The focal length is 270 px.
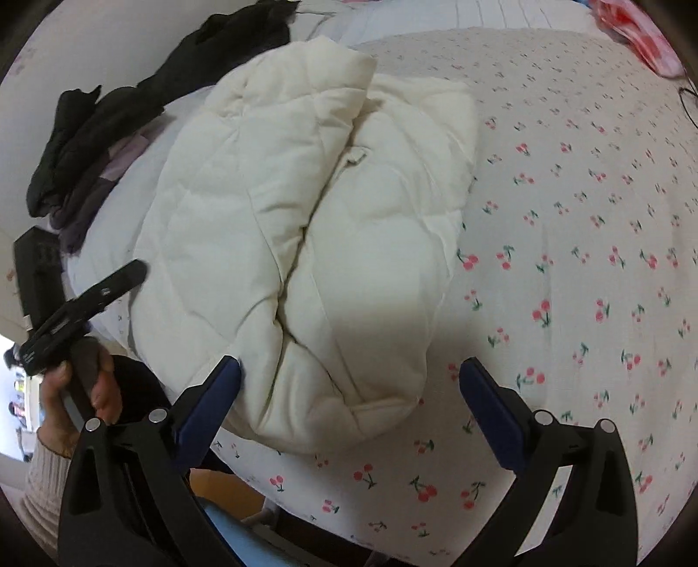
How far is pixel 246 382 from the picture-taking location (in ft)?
0.354

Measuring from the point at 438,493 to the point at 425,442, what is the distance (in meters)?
0.042

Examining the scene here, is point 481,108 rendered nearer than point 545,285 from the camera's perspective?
No

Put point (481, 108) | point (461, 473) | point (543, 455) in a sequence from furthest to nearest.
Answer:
1. point (481, 108)
2. point (461, 473)
3. point (543, 455)

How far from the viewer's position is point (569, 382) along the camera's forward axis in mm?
131

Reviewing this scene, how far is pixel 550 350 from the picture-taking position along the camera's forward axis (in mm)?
144

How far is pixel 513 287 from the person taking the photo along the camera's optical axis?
6.65 inches

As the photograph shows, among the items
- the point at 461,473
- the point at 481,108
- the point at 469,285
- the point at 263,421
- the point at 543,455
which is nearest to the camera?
the point at 543,455

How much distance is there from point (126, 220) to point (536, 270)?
667 millimetres

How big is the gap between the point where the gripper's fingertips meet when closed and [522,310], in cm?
12.7

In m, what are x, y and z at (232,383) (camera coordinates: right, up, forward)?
(-0.048, -0.040, 0.099)

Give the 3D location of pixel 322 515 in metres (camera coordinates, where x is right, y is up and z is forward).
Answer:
(-0.019, -0.166, 0.142)

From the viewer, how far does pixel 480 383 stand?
90mm

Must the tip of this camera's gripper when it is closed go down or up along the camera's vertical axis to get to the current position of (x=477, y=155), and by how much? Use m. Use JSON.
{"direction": "up", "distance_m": 0.163}

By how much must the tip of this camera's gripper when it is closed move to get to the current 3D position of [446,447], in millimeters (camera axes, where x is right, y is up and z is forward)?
(65, -72, 20)

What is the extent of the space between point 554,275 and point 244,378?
21.0cm

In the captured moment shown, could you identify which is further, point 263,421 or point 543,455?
point 263,421

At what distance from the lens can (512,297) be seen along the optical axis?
0.550ft

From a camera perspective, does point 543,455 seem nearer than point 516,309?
Yes

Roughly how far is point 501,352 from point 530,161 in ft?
0.597

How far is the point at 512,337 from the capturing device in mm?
159

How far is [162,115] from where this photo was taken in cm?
49.8

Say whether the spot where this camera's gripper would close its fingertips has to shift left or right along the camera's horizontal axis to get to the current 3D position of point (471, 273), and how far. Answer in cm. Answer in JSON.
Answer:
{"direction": "right", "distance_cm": 9.1}

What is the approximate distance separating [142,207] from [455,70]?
631 millimetres

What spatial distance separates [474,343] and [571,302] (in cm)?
8.2

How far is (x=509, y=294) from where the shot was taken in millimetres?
169

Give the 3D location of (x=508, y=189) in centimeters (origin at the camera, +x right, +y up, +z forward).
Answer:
(14.0, 8.4, 19.6)
